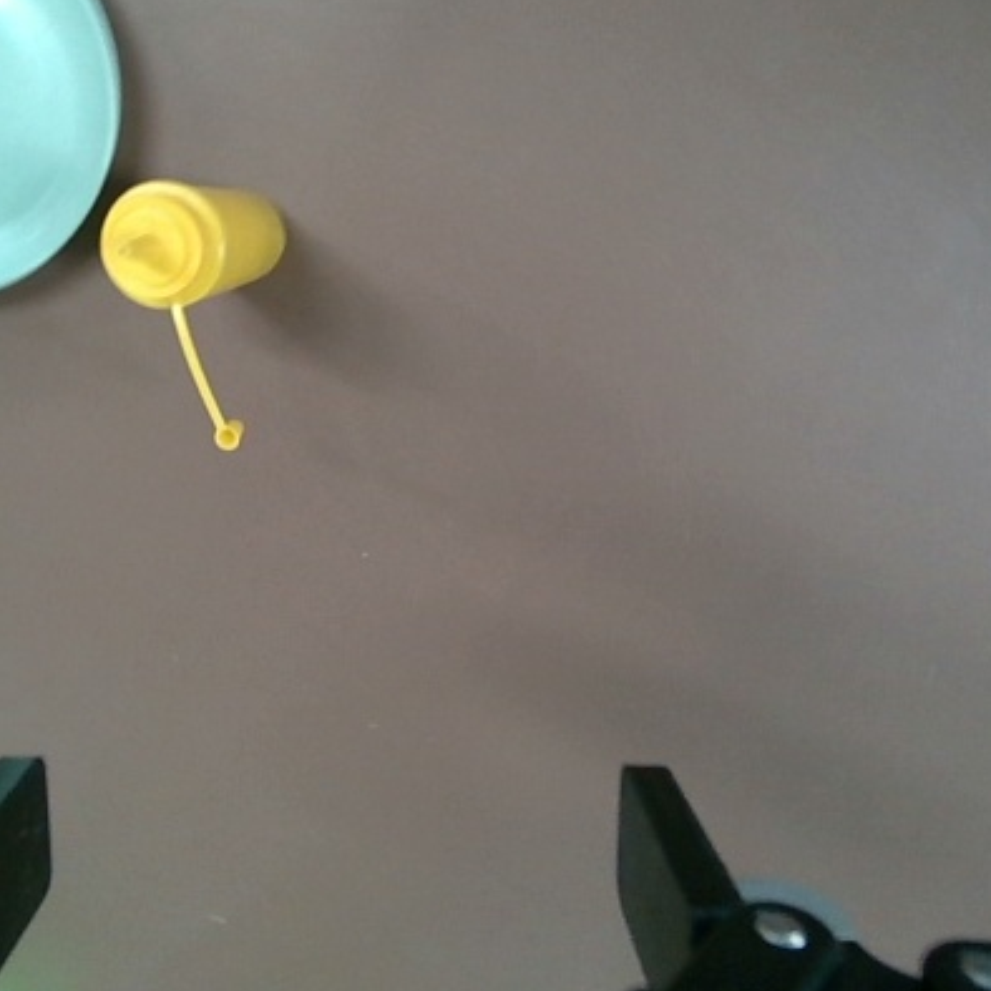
The yellow squeeze bottle sideways from the fingers: how far? It's 7.1 cm to the left.
For pointing straight at the yellow squeeze bottle, is the needed shift up or down in the camera frame? Camera frame says up.
Along the gripper's pointing direction, how far is the fingertip plane from the yellow squeeze bottle? The yellow squeeze bottle: 21.0 cm.
